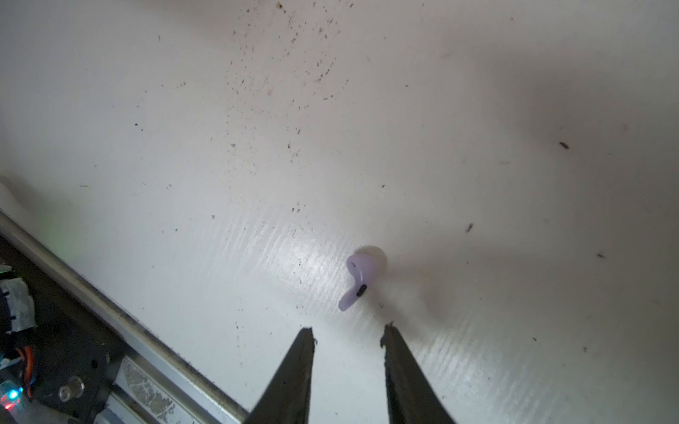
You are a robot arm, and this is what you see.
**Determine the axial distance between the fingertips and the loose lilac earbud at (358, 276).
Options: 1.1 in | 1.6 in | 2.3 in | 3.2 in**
1.1 in

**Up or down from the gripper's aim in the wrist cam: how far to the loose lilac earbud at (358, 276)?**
Up by 0.2 in

